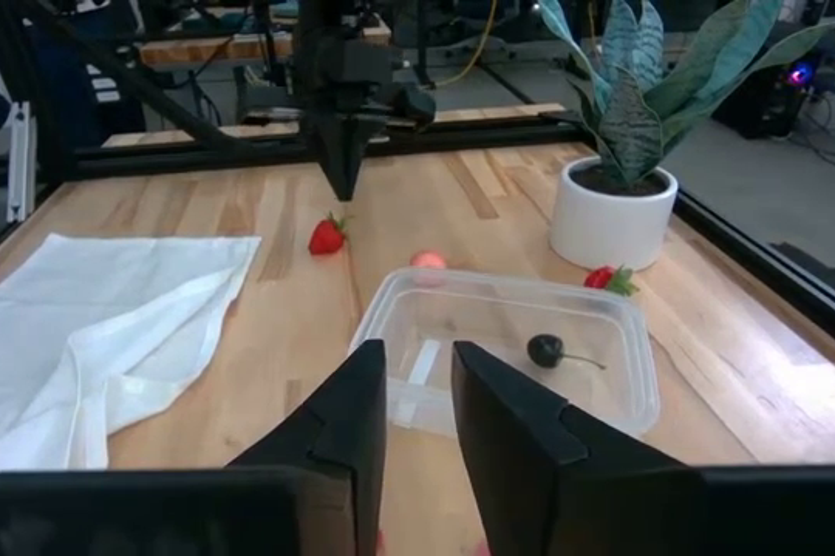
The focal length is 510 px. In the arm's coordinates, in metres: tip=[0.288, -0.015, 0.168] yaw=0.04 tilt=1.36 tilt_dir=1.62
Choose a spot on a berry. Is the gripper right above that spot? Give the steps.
Berry: pixel (545, 351)
Spot straight below the gripper: below the image
Gap right in the image ≈ 0.093 m
Gap up in the image ≈ 0.181 m
Image right, in the arm's axes = (cos(yaw), sin(yaw)) = (cos(0.04), sin(0.04)) = (0.999, 0.040)
Image up, in the arm's axes = (-sin(yaw), cos(yaw)) = (-0.040, 0.999)
Move = gap right × image right + gap up × image up = 0.093 × (0.999, 0.040) + 0.181 × (-0.040, 0.999) = (0.086, 0.185) m
Target = tip + move = (0.288, -0.015) + (0.086, 0.185) = (0.374, 0.170) m
Distance to move = √(0.086² + 0.185²) = 0.204 m
Lined up (within 0.02 m)? 0.204 ≥ 0.02, so no
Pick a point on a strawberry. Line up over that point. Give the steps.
Strawberry: pixel (328, 233)
Spot straight below the gripper: below the image
Gap right in the image ≈ -0.071 m
Gap up in the image ≈ 0.357 m
Image right, in the arm's axes = (cos(yaw), sin(yaw)) = (cos(0.04), sin(0.04)) = (0.999, 0.040)
Image up, in the arm's axes = (-sin(yaw), cos(yaw)) = (-0.040, 0.999)
Move = gap right × image right + gap up × image up = -0.071 × (0.999, 0.040) + 0.357 × (-0.040, 0.999) = (-0.085, 0.354) m
Target = tip + move = (0.288, -0.015) + (-0.085, 0.354) = (0.203, 0.339) m
Distance to move = √((-0.085)² + 0.354²) = 0.364 m
Lined up before the move (within 0.02 m)? 0.364 ≥ 0.02, so no
